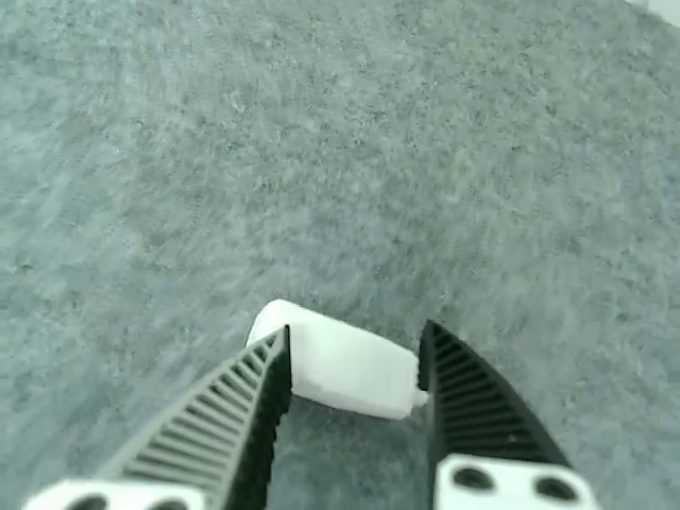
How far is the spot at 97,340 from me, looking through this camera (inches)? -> Roughly 5.8 inches.
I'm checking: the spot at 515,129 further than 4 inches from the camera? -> Yes.
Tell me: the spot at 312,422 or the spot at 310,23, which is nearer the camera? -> The spot at 312,422.
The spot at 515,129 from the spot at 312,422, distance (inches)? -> Roughly 6.3 inches.
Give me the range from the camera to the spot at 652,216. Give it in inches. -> Roughly 8.9 inches.
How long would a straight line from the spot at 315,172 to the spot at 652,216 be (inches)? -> Roughly 6.4 inches.
